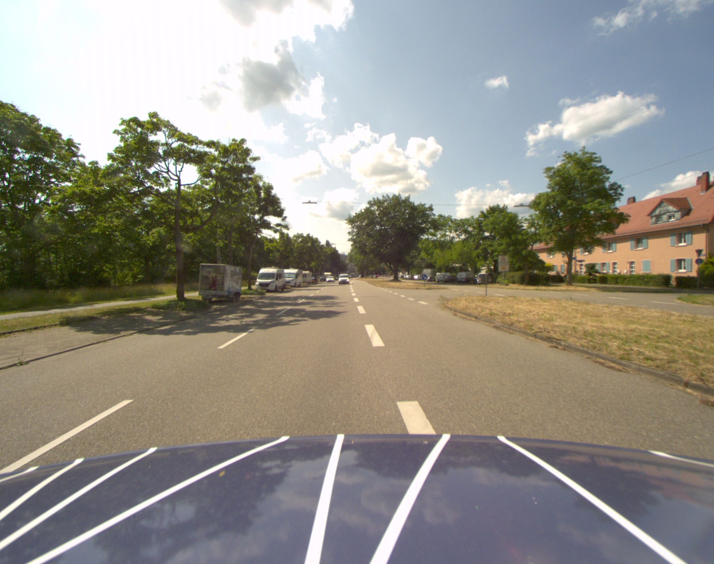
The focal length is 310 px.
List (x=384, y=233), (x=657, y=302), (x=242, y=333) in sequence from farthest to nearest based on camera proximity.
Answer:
1. (x=384, y=233)
2. (x=657, y=302)
3. (x=242, y=333)

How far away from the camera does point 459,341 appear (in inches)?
325

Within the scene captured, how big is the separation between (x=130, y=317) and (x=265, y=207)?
1543 cm

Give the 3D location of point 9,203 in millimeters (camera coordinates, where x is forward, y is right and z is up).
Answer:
(20890, -24836, 5549)

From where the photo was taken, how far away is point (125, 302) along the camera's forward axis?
60.5 ft

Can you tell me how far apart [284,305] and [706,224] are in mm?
40635

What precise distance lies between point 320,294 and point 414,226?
32.2 metres

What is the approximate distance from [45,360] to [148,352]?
1.98 meters

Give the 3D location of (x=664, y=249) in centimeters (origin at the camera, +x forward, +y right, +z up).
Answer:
(3648, 3385, 362)

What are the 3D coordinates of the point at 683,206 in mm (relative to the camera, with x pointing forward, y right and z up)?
(35973, 35483, 8311)

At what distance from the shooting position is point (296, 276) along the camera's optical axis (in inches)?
1750

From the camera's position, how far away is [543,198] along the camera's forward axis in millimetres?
33169

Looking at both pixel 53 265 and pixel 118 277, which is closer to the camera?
pixel 53 265

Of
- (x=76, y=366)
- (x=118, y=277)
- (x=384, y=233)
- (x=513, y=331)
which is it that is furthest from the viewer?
(x=384, y=233)

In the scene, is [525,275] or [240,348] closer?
[240,348]

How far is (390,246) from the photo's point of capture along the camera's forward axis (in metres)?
55.9

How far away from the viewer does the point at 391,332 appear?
9665 mm

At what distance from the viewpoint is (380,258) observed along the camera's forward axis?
56.8 metres

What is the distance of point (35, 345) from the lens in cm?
773

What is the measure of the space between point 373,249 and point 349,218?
13952 millimetres

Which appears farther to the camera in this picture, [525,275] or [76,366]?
[525,275]

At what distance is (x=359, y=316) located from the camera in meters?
13.5

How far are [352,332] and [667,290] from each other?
126 ft
